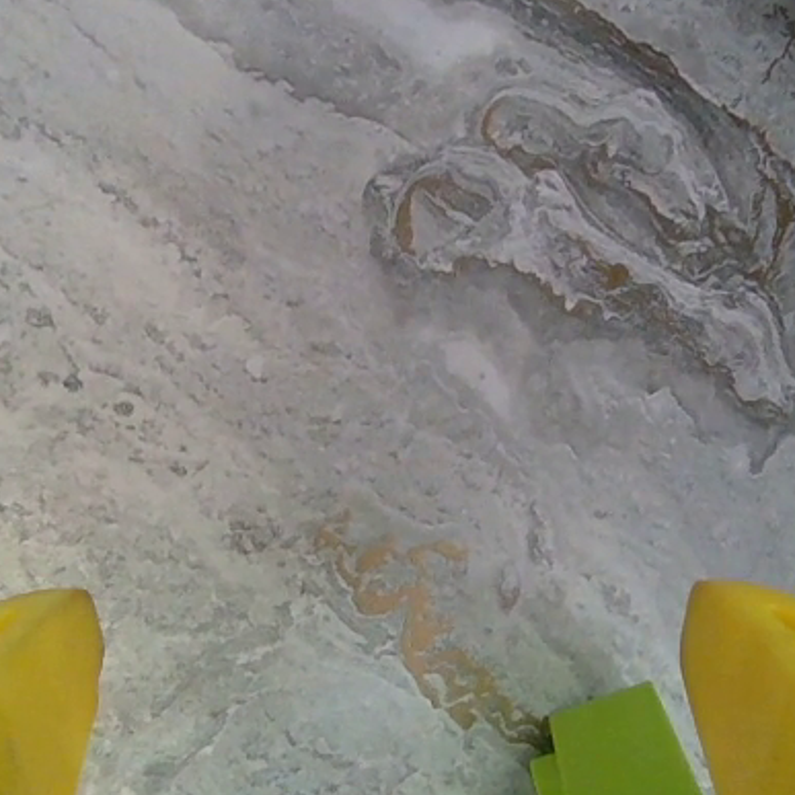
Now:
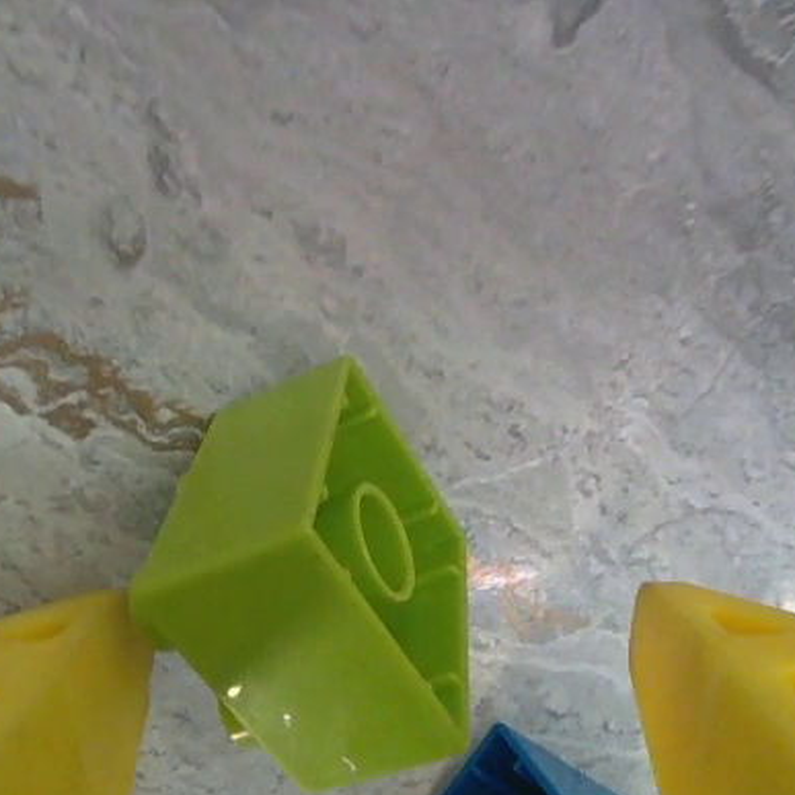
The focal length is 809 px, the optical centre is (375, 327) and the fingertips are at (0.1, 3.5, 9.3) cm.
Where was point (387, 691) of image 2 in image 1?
out of view
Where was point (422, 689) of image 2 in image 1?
out of view
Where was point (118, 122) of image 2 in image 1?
[513, 514]
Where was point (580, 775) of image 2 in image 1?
out of view
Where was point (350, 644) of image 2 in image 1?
out of view
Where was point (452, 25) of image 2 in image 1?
[695, 459]
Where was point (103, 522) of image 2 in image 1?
out of view
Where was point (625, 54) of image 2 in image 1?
[791, 478]
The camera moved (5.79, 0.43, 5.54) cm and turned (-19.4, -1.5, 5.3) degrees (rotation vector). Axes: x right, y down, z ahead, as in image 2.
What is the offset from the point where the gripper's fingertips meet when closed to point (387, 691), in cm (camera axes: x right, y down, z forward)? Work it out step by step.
In image 1: out of view, so can't triangulate
Depth by eye: about 7.6 cm
Right of the camera = (x - centre x) * depth / focal length = (387 - 375) * 7.6 / 809 = 0.1 cm
Down from the camera = (y - centre y) * depth / focal length = (691 - 327) * 7.6 / 809 = 3.4 cm
From the fingertips = (right, down, depth) - fingertips = (0.1, 3.4, 7.6) - (0.1, 3.5, 9.3) = (0.0, -0.1, -1.7) cm
Would the fingertips close on that exact spot? yes
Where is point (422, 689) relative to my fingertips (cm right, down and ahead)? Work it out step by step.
In image 1: out of view, so can't triangulate
Depth by eye: about 7.6 cm
Right of the camera = (x - centre x) * depth / focal length = (422 - 375) * 7.6 / 809 = 0.4 cm
Down from the camera = (y - centre y) * depth / focal length = (689 - 327) * 7.6 / 809 = 3.4 cm
From the fingertips = (right, down, depth) - fingertips = (0.4, 3.4, 7.6) - (0.1, 3.5, 9.3) = (0.3, -0.1, -1.7) cm
Would the fingertips close on that exact spot? yes
